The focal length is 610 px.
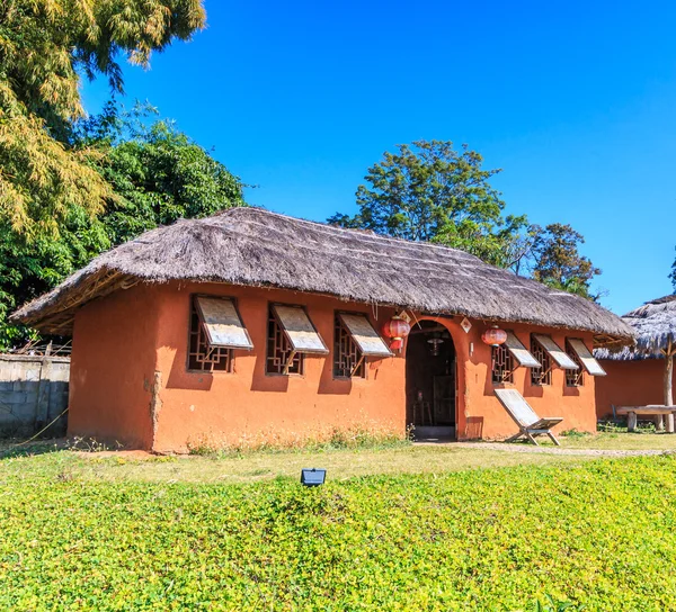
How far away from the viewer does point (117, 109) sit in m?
15.8

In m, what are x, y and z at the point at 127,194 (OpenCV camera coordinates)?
(-4.93, -2.63, 14.38)

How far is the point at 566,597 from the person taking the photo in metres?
3.82

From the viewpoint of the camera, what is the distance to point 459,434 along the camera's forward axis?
35.7ft

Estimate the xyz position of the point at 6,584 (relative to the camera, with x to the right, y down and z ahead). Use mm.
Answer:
(-1965, 1651, 3631)

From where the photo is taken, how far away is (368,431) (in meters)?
9.59

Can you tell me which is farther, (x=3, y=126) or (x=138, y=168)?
(x=138, y=168)

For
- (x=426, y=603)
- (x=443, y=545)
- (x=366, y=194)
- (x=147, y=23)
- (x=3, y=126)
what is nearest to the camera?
(x=426, y=603)

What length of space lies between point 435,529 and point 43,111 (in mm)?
9047

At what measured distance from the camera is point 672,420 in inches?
537

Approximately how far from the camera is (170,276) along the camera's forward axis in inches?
297

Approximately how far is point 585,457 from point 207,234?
592cm

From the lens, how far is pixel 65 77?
906 cm

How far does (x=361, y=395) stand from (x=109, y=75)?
27.1 feet

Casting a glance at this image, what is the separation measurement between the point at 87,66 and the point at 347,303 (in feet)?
23.2

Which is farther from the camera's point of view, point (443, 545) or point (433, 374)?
point (433, 374)

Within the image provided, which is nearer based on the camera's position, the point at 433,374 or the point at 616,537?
the point at 616,537

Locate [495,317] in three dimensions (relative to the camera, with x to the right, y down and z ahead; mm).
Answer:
(2754, 207, 10742)

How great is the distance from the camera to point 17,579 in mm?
3688

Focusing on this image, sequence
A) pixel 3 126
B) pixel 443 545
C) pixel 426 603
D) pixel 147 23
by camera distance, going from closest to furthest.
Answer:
1. pixel 426 603
2. pixel 443 545
3. pixel 3 126
4. pixel 147 23

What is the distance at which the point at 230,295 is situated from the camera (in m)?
8.64

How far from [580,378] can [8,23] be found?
1215cm

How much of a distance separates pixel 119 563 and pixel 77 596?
1.19ft
